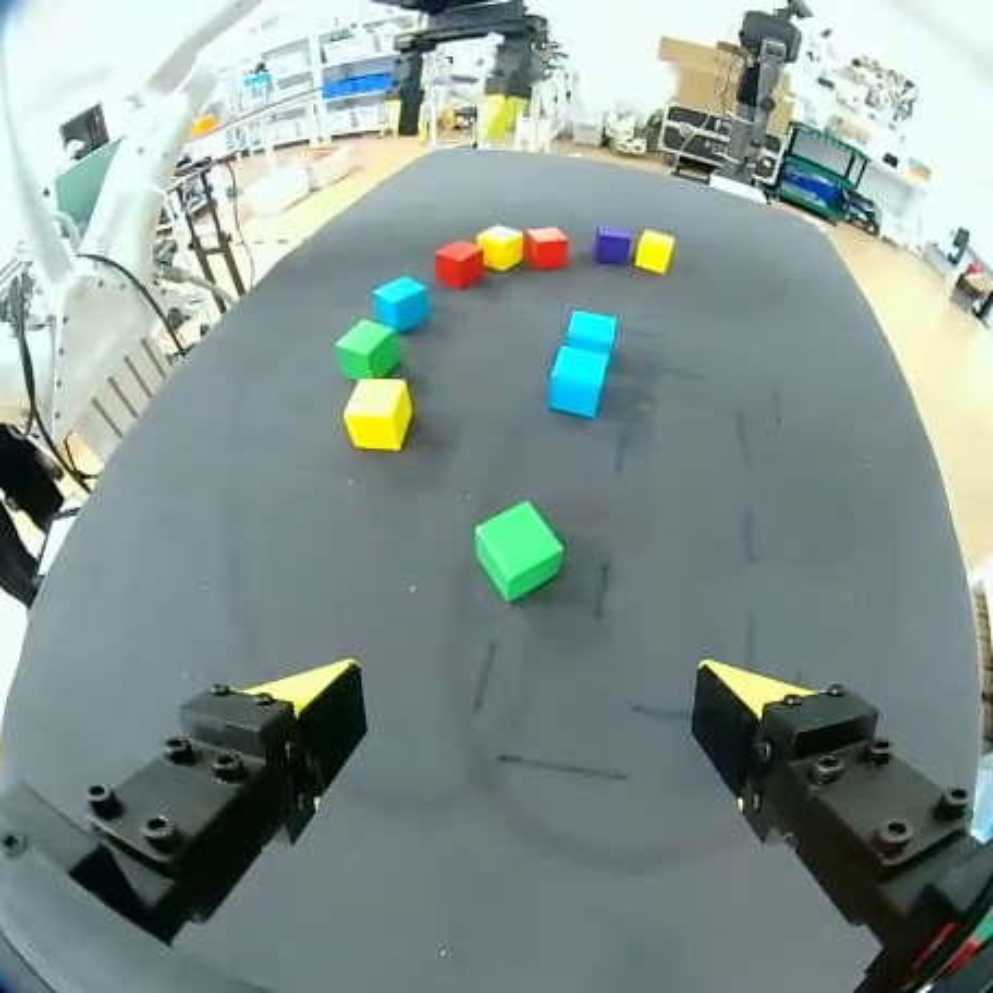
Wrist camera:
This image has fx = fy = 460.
Query: Estimate how far from the lens the blue cube seen at x=578, y=379 is. Use a full sentence.
Result: The estimated depth of the blue cube seen at x=578, y=379 from the camera is 26.5 centimeters.
Query: Looking at the blue cube seen at x=578, y=379, how wide is it? Use a full sentence.
Result: A gripper closing on the blue cube seen at x=578, y=379 needs an opening of about 3.1 centimeters.
Query: What's the z-distance of the yellow cube seen at x=379, y=408 from the camera? Use a full sentence.
Result: The z-distance from the camera to the yellow cube seen at x=379, y=408 is 24.1 centimeters.
